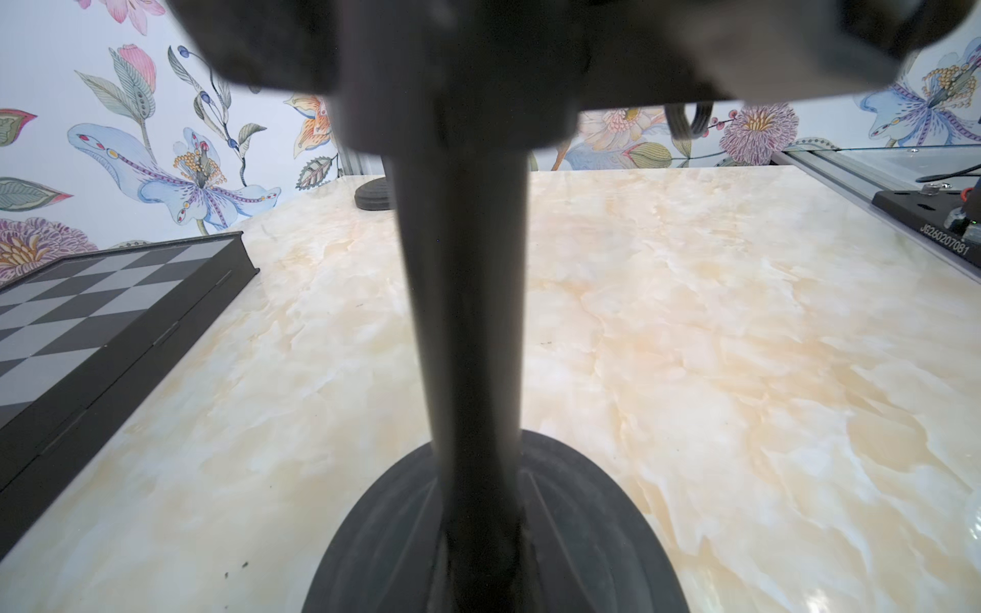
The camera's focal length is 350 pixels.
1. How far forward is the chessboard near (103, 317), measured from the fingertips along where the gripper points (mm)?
120 mm
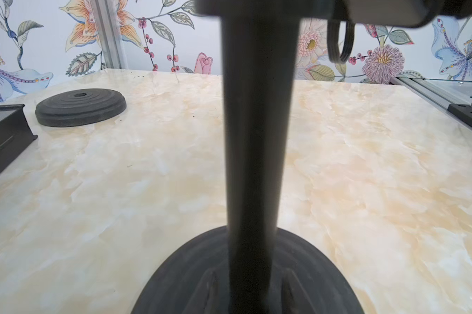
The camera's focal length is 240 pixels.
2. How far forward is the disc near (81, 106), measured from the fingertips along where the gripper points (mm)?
247 mm
